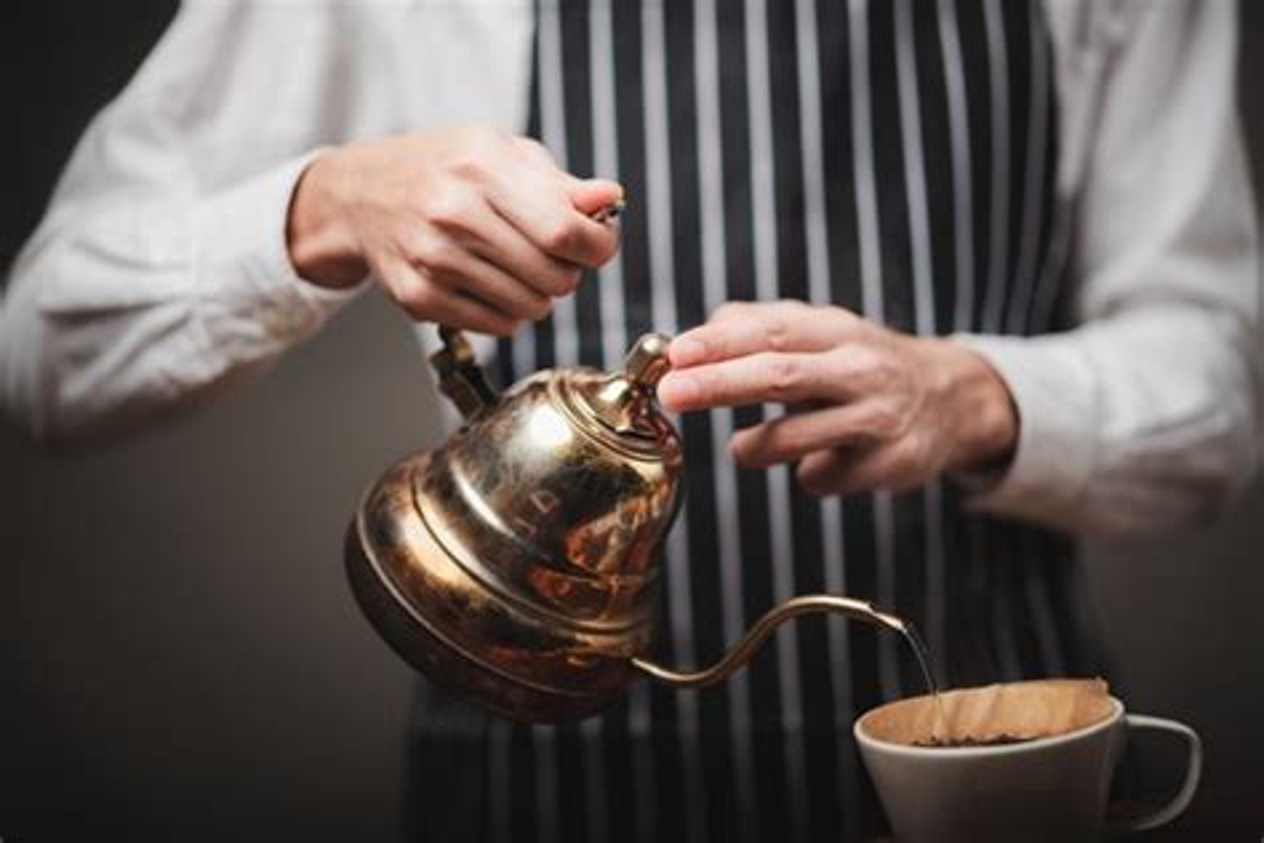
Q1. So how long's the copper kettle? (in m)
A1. It's 0.270 meters long.

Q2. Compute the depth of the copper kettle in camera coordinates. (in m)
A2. About 1.096 meters.

